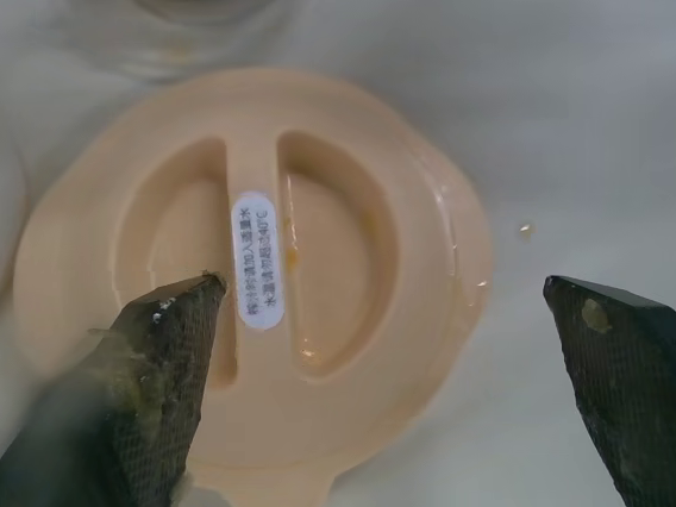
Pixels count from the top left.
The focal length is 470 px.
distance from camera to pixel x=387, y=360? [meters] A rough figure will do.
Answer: From the lens, pixel x=387, y=360 is about 0.13 m away.
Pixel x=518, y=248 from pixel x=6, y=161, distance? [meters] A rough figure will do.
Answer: A string stretched from pixel x=518, y=248 to pixel x=6, y=161 would measure 0.17 m.
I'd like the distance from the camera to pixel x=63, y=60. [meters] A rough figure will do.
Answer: Pixel x=63, y=60 has a depth from the camera of 0.17 m.
